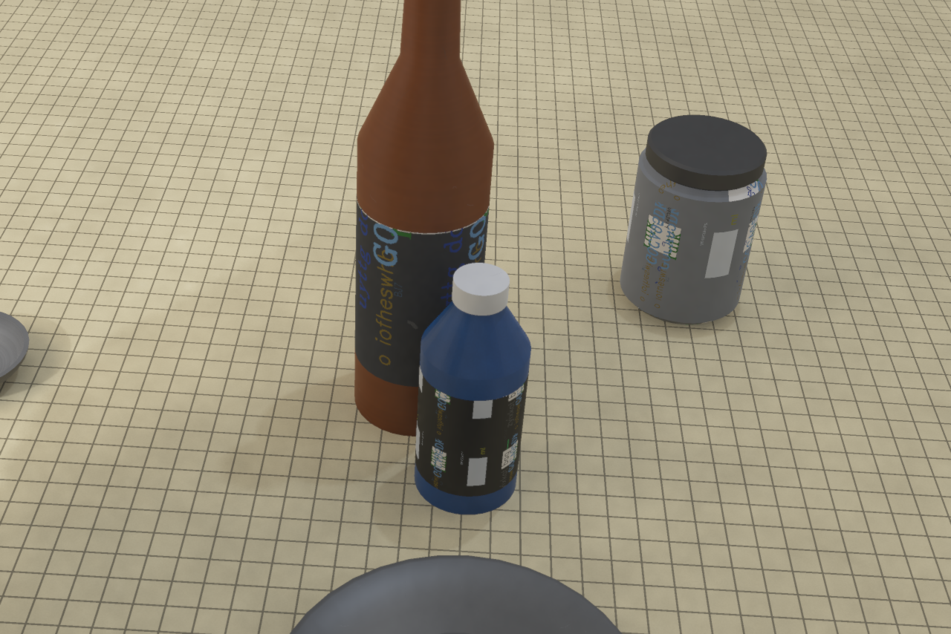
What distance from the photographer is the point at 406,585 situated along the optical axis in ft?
2.287

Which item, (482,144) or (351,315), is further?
(351,315)

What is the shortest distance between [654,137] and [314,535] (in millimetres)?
348

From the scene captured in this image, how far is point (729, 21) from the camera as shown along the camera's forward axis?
1340 mm

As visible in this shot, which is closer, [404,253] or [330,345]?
[404,253]

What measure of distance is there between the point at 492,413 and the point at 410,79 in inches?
7.24

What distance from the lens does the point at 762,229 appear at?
1.029 metres

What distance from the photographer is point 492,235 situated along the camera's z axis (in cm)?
99.7

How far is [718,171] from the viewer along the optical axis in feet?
2.778

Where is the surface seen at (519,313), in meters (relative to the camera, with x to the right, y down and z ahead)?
(0.031, -0.002, 0.920)

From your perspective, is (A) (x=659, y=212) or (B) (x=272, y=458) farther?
(A) (x=659, y=212)

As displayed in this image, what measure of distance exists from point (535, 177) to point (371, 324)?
13.25 inches

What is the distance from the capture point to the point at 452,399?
0.712 meters

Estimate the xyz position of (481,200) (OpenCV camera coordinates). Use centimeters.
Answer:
(0.4, -6.5, 73.1)

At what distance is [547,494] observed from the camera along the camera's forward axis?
779 mm

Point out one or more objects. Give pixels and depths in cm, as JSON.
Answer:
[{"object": "bottle", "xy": [472, 396], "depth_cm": 70.8}]

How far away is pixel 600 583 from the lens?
28.60 inches

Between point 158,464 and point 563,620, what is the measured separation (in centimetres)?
26.0
